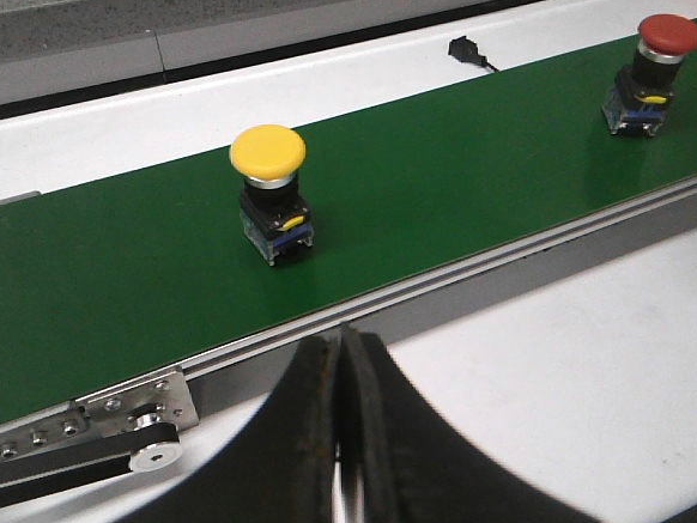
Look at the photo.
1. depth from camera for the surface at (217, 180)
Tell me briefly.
38.0 cm or so.
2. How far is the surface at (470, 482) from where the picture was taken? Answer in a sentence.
I'd estimate 6.8 cm.
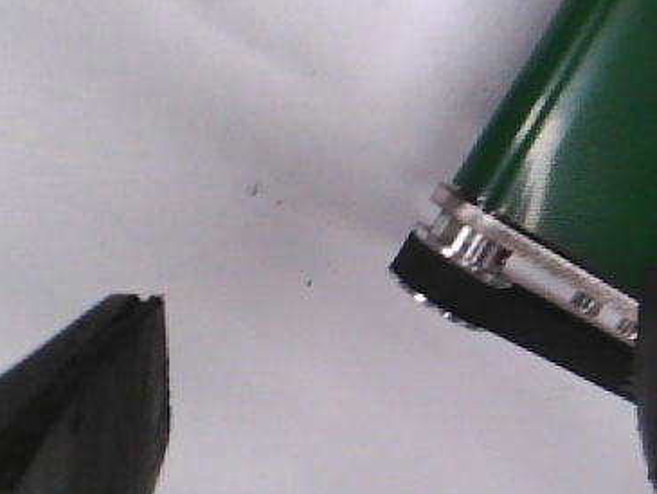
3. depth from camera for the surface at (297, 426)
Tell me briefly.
28.5 cm or so.
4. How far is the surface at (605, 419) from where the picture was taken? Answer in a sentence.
I'd estimate 29.0 cm.
